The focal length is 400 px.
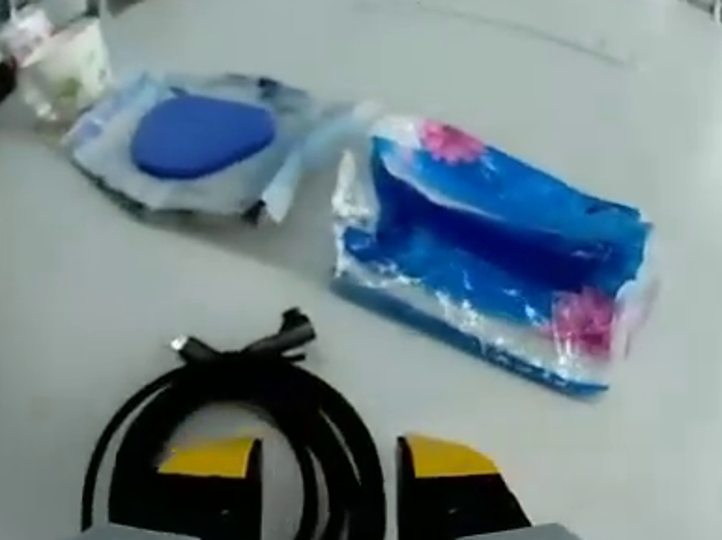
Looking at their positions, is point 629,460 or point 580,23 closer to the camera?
point 629,460

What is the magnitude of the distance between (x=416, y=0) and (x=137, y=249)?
37.0cm

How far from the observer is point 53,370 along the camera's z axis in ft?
0.482

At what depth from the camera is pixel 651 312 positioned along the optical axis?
0.150 meters

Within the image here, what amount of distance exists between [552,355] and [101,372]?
0.194 m

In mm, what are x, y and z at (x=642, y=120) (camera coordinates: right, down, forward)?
(217, -109, 228)

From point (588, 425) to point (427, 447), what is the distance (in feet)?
0.264

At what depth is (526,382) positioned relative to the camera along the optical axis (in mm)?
140

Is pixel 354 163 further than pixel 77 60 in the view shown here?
No

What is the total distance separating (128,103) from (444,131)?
237 millimetres

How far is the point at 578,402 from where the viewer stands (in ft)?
0.437

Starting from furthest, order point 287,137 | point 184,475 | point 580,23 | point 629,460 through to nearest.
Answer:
point 580,23 > point 287,137 > point 629,460 > point 184,475

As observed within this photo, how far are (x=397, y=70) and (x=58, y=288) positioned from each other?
26.7 centimetres

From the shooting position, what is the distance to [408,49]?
0.928 ft

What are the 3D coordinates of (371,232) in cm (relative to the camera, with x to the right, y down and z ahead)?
(0.4, -1.6, 16.8)

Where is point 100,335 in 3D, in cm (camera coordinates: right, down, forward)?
(-12.4, 3.3, 15.8)

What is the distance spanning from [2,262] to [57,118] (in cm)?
18.6

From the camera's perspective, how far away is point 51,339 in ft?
0.516

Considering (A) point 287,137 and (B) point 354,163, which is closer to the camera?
(B) point 354,163

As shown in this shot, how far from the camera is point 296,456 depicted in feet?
0.422

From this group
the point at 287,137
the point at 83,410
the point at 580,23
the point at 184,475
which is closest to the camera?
the point at 184,475

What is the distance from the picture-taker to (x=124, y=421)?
124mm

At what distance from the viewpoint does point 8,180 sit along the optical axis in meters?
0.242
